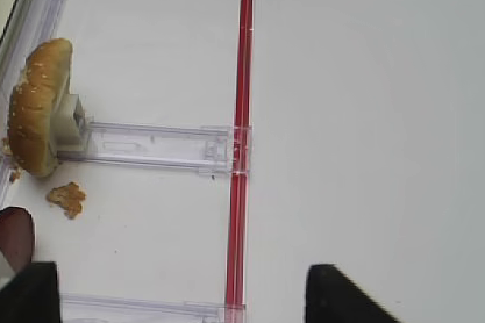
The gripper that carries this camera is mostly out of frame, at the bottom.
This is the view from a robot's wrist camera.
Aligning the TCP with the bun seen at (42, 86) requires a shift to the left.
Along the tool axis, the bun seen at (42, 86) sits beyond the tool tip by 0.227 m.
